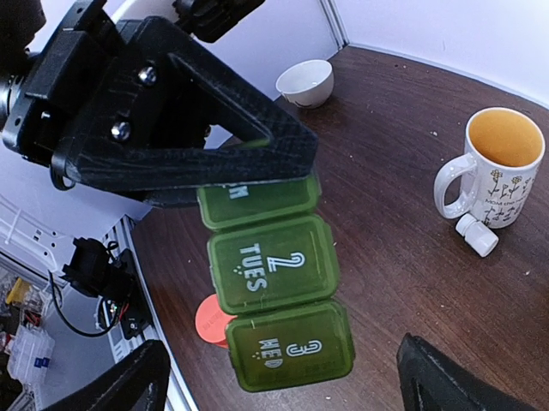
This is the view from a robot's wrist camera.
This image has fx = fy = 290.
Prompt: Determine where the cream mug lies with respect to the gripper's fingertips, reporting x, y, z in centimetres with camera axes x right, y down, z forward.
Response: 19.7, -8.8, 11.8

